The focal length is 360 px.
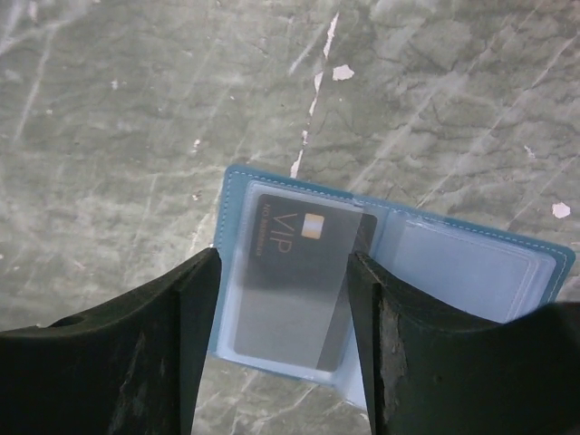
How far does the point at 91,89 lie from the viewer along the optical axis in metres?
0.168

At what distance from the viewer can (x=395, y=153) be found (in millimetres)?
157

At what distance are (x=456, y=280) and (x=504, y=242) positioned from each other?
0.090 feet

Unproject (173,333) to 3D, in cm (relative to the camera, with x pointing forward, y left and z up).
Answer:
(9.6, 3.4, -3.2)

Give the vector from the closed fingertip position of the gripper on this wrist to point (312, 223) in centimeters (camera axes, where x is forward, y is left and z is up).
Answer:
(1.7, -1.0, 1.3)

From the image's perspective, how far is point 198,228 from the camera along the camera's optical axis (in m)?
0.178

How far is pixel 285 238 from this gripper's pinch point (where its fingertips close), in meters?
0.022

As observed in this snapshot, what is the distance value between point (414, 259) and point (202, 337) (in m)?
0.093

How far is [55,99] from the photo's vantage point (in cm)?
17.1

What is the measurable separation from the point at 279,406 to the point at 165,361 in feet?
0.428

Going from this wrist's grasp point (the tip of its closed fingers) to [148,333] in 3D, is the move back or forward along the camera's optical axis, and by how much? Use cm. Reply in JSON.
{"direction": "back", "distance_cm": 7.0}

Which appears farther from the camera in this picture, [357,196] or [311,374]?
[311,374]

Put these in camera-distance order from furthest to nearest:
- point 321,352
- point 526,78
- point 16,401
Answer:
point 321,352
point 526,78
point 16,401

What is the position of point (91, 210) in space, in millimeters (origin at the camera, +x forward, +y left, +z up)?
(183, 106, 2)

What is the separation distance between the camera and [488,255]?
0.153m

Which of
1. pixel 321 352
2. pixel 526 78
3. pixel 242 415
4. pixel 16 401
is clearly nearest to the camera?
pixel 16 401

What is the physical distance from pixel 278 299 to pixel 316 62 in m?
0.111

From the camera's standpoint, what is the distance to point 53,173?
181 millimetres

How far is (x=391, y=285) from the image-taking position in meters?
0.102

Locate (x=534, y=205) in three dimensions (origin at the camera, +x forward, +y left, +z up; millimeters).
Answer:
(155, -104, 4)

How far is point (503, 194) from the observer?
0.155 meters

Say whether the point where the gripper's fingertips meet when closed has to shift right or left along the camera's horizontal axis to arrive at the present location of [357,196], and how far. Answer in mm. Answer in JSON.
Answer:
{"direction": "right", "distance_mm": 31}

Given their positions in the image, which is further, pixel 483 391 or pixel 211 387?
pixel 211 387

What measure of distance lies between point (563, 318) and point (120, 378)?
0.071 m

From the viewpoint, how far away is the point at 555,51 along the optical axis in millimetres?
140

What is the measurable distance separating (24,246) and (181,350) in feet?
0.495

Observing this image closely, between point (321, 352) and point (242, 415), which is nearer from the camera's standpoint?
point (321, 352)
